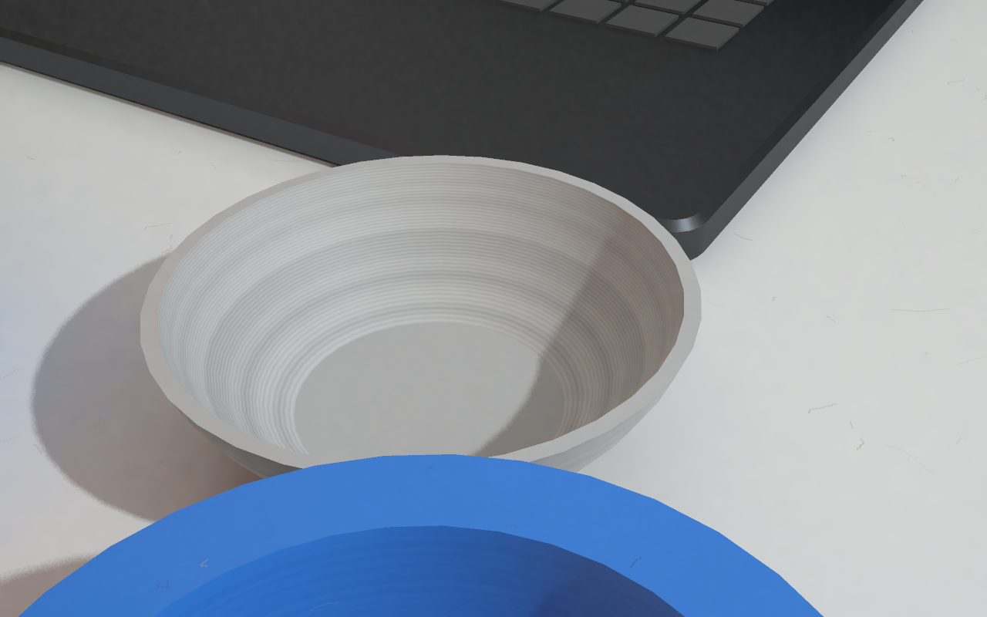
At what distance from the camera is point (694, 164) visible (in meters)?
0.290

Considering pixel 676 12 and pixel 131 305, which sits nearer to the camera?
pixel 131 305

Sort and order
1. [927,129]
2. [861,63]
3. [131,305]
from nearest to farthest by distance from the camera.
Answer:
[131,305], [927,129], [861,63]

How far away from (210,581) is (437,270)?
12.6 centimetres

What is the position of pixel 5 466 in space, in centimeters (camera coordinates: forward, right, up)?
(22.5, -9.0, -2.9)

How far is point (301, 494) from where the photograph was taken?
5.91 inches

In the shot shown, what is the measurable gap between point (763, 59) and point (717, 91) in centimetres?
2.5

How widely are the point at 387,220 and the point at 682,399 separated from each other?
0.071 metres

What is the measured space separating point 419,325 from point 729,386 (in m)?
0.064

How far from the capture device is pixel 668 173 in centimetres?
28.7

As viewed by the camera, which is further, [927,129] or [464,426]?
[927,129]

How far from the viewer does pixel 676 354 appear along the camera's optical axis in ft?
0.659

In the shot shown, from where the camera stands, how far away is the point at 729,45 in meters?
0.346

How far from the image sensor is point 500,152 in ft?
0.973

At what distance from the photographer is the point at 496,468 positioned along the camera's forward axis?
0.153 meters

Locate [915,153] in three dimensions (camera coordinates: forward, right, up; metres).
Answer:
(0.318, 0.110, 0.040)

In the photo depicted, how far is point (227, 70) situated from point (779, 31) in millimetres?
158

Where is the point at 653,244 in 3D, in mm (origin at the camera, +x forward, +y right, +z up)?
(231, 30, 12)

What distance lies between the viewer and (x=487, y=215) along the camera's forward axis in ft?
0.839

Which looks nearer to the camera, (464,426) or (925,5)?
(464,426)

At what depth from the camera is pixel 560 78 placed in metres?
0.330

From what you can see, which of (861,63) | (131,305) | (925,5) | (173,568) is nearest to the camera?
(173,568)

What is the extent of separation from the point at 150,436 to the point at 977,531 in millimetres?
150
